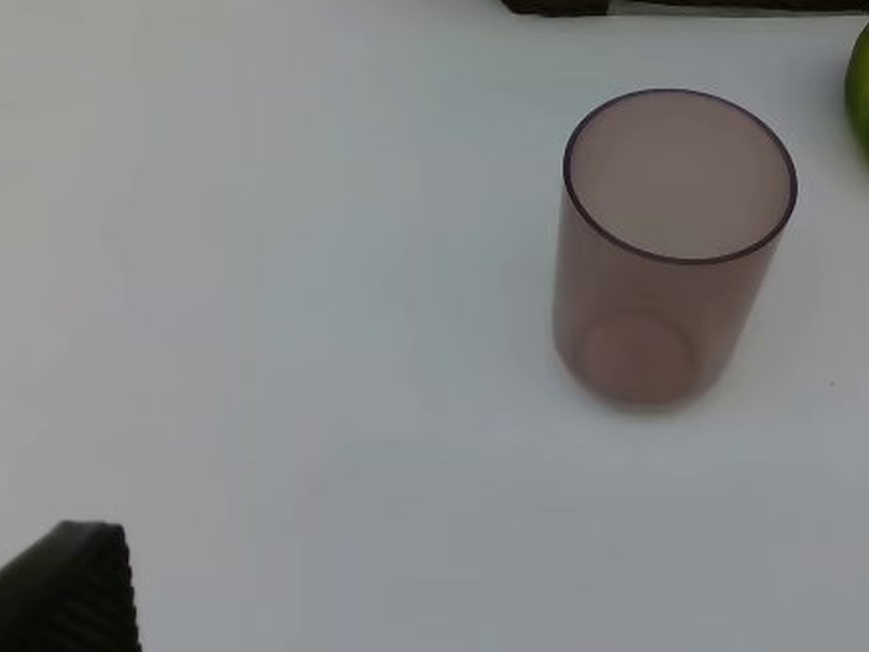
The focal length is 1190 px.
Taken left-right from the claw, the mauve cup is located 2.2 inches right.
The fingertips would draw level with the mauve cup after a forward move of 9.7 inches.
